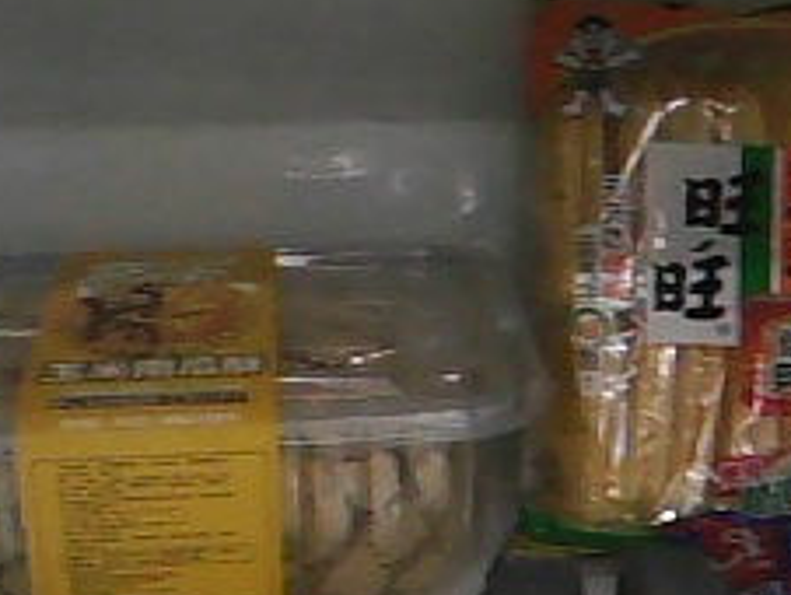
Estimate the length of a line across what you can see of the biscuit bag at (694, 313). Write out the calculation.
Real span ≈ 17.6 cm
Edges: (687, 512), (706, 12)
Span in the image = √((706 − 687)² + (512 − 12)²) = 500 px
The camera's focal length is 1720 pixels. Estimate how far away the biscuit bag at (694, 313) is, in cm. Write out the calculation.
Distance = focal length × real span ÷ span in the image = 1720 × 17.6 ÷ 500 = 60.5 cm
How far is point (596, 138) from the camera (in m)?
0.601
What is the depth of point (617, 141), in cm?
60.0
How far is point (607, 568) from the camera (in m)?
0.596
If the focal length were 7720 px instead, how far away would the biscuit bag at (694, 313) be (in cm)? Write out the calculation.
Distance = focal length × real span ÷ span in the image = 7720 × 17.6 ÷ 500 = 271.7 cm
